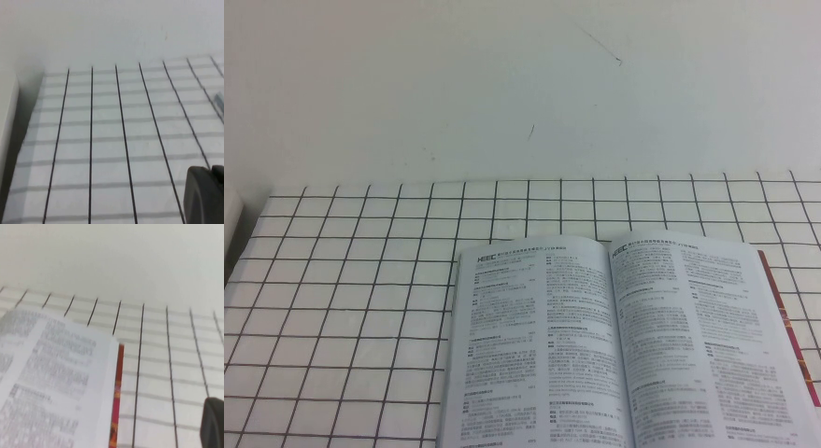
Of the spot at pixel (186,74) and the spot at pixel (177,187), the shallower in depth is the spot at pixel (177,187).
Of the spot at pixel (40,163) and the spot at pixel (59,115), the shallower in depth is the spot at pixel (40,163).
The distance of the spot at pixel (177,187) from the spot at pixel (186,74) is about 28.8 centimetres.
The spot at pixel (203,63) lies at roughly 60.9 centimetres from the camera.
distance from the spot at pixel (59,115) to the spot at pixel (65,30) is roughly 17.9 centimetres
The spot at pixel (194,44) is at a depth of 59.4 centimetres.
The distance between the lens and the spot at pixel (65,30) is 54.7 centimetres.
